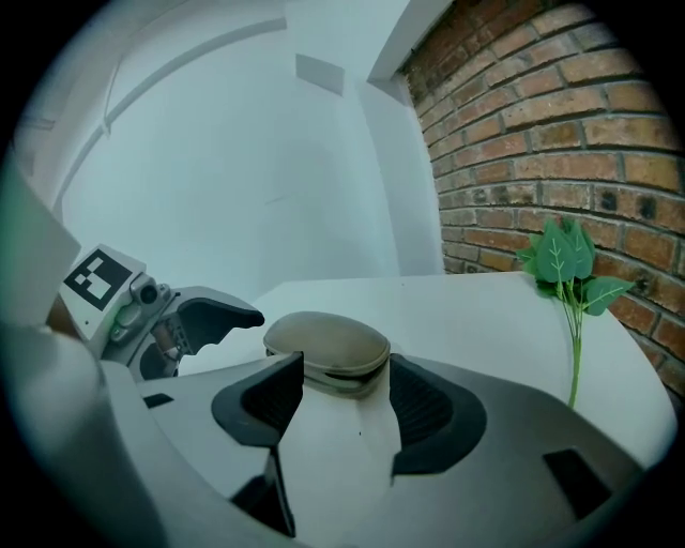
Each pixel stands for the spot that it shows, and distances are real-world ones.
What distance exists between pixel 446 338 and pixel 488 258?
0.384m

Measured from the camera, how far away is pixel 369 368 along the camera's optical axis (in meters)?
0.133

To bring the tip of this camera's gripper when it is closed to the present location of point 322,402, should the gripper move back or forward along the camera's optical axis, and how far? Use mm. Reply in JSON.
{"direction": "forward", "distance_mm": 35}

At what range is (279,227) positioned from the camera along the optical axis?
0.603m

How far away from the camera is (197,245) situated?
55.9 centimetres

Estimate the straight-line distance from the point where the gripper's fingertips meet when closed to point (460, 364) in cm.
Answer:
14.0

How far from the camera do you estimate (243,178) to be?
0.525 m

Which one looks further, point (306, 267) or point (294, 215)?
point (306, 267)

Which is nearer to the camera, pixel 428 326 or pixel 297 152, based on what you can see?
pixel 428 326

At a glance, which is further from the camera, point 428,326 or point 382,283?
point 382,283

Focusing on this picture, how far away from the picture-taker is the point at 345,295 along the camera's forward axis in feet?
1.186

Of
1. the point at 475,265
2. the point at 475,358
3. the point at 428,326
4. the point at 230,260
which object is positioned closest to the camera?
the point at 475,358

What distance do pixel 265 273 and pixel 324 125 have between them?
2.156 ft

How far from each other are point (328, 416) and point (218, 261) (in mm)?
727

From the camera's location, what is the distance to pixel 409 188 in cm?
51.3

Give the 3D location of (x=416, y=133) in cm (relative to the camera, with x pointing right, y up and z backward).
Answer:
(26.6, 50.7, -44.7)

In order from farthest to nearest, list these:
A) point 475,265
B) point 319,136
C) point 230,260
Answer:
point 230,260 → point 319,136 → point 475,265

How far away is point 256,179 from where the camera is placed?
53.6 centimetres

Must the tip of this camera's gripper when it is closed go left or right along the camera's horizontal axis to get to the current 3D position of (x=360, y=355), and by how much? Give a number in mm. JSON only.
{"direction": "right", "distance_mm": 22}

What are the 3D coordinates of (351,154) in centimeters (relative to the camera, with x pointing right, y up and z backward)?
(3.2, 47.4, -56.2)

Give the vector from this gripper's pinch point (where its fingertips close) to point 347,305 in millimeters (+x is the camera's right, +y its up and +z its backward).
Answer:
(15, -12, -212)

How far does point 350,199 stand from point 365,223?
0.374ft

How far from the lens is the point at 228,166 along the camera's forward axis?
499mm

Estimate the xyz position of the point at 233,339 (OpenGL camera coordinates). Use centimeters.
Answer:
(-23.8, -14.6, -29.7)

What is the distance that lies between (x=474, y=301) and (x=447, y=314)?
0.056 m

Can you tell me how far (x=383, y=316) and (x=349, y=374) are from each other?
0.137m

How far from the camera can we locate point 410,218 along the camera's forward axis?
54.6 centimetres
